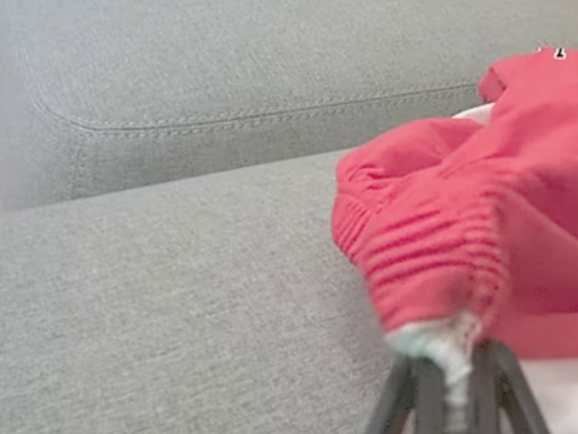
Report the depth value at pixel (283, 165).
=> That's 35.1 cm.
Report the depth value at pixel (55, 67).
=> That's 55.5 cm.
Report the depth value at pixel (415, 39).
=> That's 56.4 cm.
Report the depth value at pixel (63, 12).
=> That's 63.1 cm.
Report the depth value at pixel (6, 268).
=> That's 27.4 cm.
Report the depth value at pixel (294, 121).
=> That's 51.0 cm.
